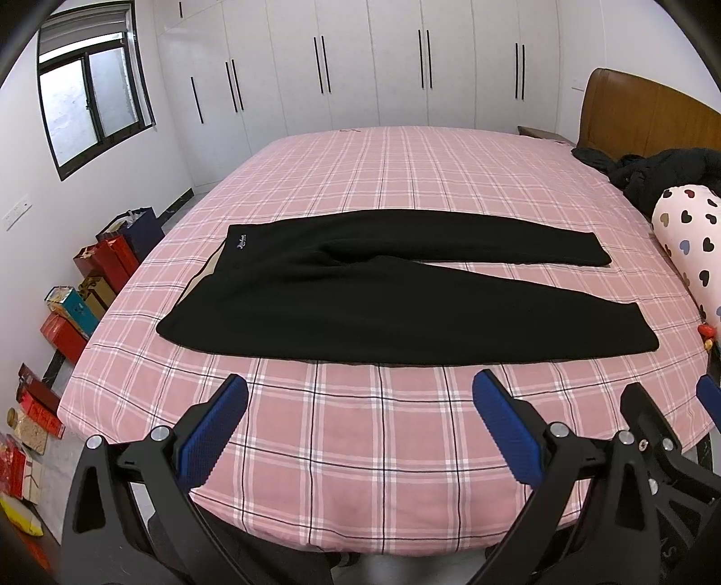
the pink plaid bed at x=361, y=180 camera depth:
814 millimeters
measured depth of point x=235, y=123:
2052 millimeters
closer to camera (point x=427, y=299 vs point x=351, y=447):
point x=351, y=447
